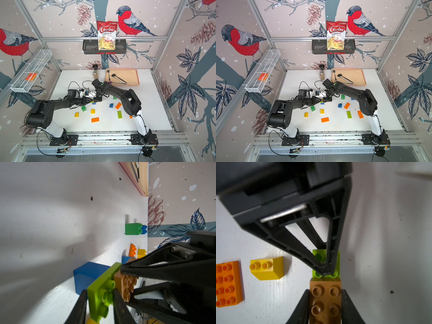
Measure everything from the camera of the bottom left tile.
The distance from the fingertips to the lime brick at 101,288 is 0.015 meters.
